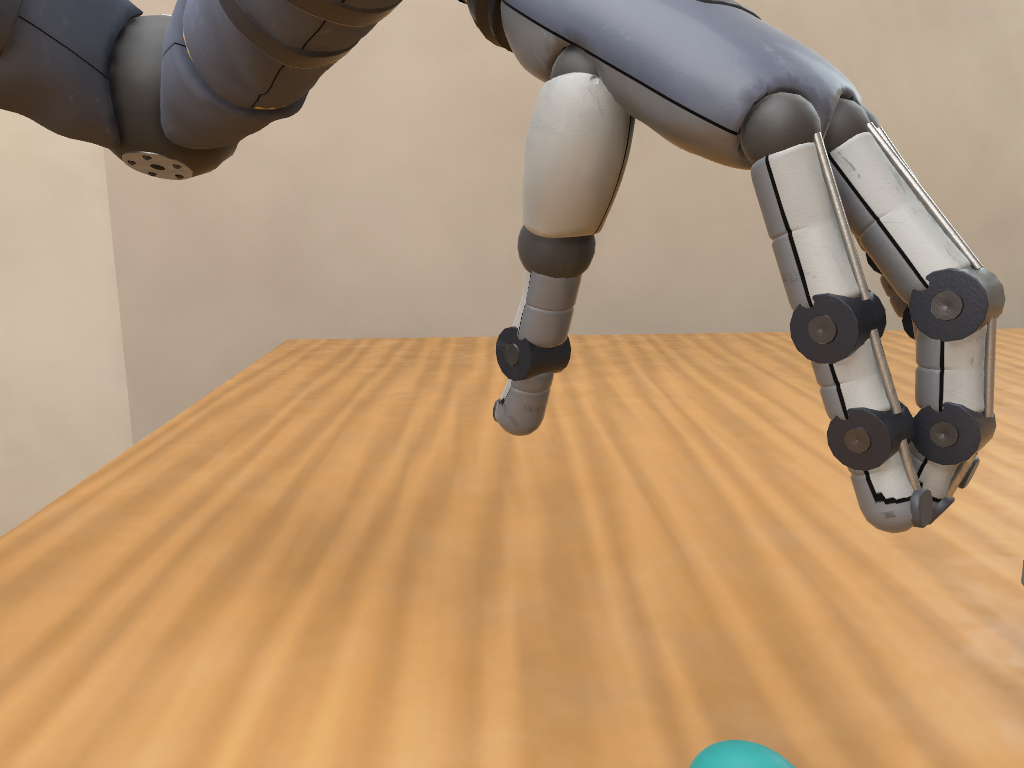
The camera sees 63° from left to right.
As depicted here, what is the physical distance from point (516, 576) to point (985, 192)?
4.999ft

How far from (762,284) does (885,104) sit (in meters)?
0.39

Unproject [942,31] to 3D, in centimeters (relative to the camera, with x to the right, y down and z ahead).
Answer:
(78.6, -64.4, 153.4)

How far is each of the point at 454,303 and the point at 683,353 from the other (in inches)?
21.44

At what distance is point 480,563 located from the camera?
18.71 inches

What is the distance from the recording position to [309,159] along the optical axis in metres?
1.52

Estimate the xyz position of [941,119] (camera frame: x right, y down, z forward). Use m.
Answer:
(0.800, -0.493, 1.565)

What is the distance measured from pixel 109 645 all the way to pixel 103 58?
1.026 ft

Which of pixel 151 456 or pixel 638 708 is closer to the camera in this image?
pixel 638 708

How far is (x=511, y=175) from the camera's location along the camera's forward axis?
1.54m

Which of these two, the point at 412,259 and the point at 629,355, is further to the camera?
the point at 412,259

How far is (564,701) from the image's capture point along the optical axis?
34.0 cm

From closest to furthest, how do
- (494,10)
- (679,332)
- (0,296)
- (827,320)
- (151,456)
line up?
(827,320)
(494,10)
(151,456)
(679,332)
(0,296)

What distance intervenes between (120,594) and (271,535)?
0.10 m

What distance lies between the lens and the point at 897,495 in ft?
0.60

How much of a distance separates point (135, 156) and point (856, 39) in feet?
4.67

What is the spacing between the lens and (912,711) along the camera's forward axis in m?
0.33

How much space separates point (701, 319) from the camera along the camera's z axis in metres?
1.62

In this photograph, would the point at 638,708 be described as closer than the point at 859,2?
Yes

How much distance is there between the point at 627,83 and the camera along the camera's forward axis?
205mm

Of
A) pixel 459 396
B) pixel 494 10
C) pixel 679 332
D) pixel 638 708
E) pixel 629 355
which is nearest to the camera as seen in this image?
pixel 494 10

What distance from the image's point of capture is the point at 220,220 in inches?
60.38

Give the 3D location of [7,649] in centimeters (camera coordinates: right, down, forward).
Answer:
(-23.1, 12.2, 38.5)
